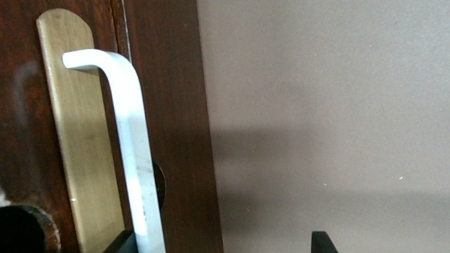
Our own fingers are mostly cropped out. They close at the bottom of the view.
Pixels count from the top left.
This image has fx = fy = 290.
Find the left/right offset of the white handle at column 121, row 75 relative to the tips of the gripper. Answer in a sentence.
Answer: The sideways correction needed to align the end effector with the white handle at column 121, row 75 is 4.5 centimetres to the left.
